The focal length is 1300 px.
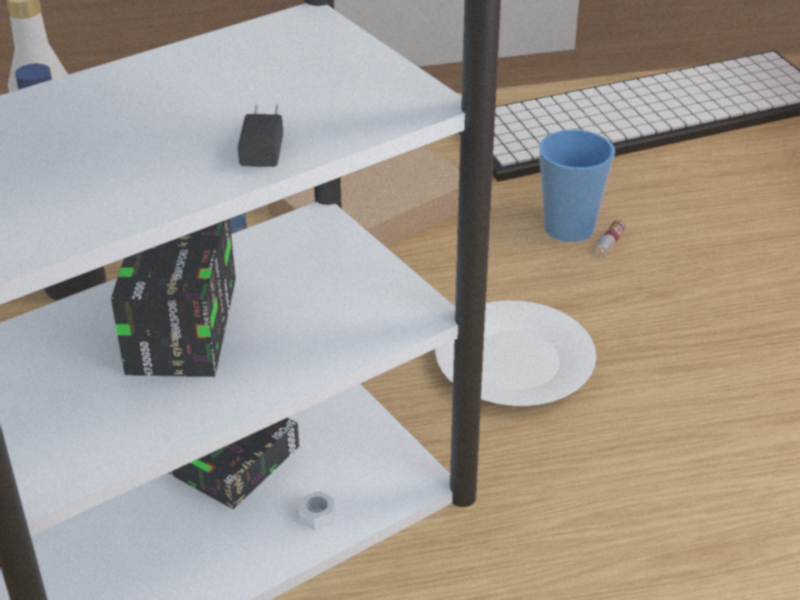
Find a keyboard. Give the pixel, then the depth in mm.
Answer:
(651, 109), 1491 mm

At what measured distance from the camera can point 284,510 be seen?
1.017 meters

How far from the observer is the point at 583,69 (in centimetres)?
344.4

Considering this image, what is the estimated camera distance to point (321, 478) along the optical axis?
41.07 inches

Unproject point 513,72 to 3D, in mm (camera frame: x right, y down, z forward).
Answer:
(300, -601, 3432)

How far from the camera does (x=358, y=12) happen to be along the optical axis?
3.316m

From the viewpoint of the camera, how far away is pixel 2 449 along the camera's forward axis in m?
0.727

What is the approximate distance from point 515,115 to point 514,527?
604mm

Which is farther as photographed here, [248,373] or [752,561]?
[752,561]

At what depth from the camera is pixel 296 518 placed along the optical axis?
101.0cm

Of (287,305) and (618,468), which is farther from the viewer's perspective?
(618,468)

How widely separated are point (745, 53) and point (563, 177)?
244.5cm

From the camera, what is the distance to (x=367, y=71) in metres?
0.858

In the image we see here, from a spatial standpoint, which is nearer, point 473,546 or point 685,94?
point 473,546

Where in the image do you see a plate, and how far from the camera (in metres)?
(529, 354), 1.173 metres

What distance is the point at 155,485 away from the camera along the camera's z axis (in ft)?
3.405

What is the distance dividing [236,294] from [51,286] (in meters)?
0.352

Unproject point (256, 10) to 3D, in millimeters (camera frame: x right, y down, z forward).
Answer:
(-411, -829, 3721)

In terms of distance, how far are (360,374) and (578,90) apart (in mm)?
742
